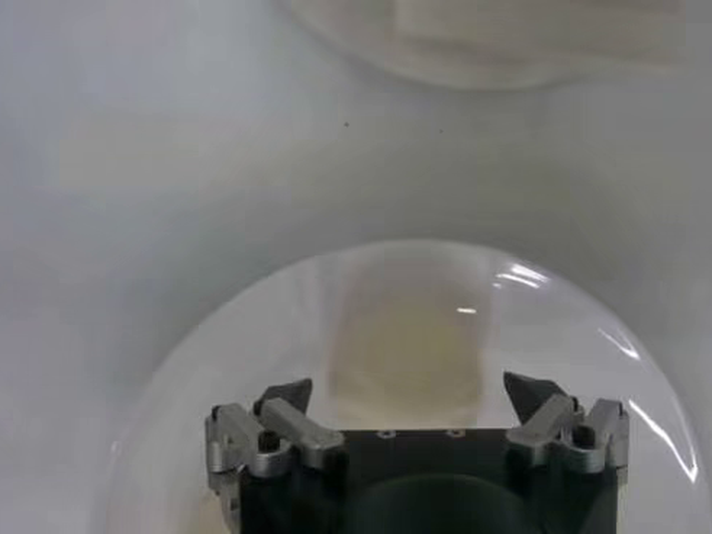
Give me the depth of the spot at column 448, row 343. No need to be exact. Tell me briefly. The camera is 25 centimeters from the spot at column 448, row 343.
farther from camera: the spot at column 377, row 472 than the spot at column 61, row 212? No
Along the viewing direction, how far away is the spot at column 569, row 155? No need to be exact. Tell me briefly. I'd estimate 26 centimeters.
How far off is the spot at column 377, row 472 from the spot at column 585, row 140? No need to be exact. Tell me briefly. Best guess: 22 centimeters.
Let me know the depth of the spot at column 585, row 140. No need to be exact. Tell me briefly. Roughly 26 centimeters.
Please tell me the depth of the spot at column 129, row 402 as seen from the camera. No need to be exact. Tell me briefly. Roughly 25 centimeters.
What's the camera depth reading for the spot at column 44, row 498? No need to be exact. Tell me briefly. Approximately 25 centimeters.
